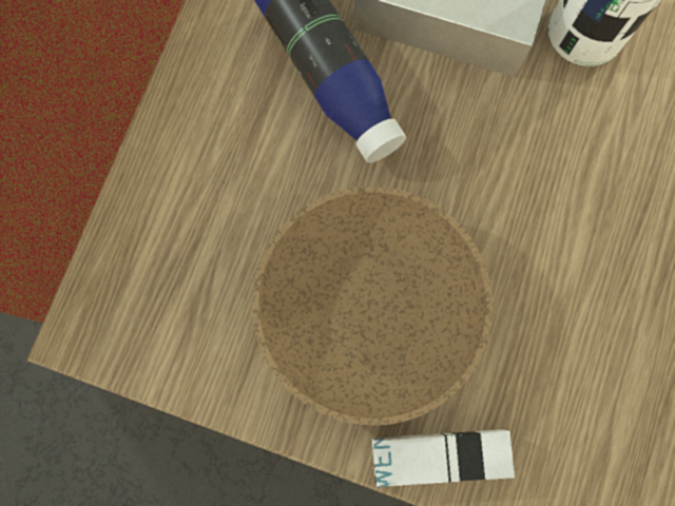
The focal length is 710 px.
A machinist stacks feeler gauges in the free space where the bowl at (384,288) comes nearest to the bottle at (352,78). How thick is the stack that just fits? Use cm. 2.4
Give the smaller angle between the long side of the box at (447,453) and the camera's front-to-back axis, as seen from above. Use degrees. 88
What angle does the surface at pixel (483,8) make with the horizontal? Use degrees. 0
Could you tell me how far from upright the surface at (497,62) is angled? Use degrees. 0
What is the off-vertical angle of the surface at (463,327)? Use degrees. 43
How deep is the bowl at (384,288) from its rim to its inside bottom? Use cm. 3.7
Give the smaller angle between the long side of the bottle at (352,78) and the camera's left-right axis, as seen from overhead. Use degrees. 59
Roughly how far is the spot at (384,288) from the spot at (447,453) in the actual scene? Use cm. 11.0
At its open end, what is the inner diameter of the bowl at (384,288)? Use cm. 13.5
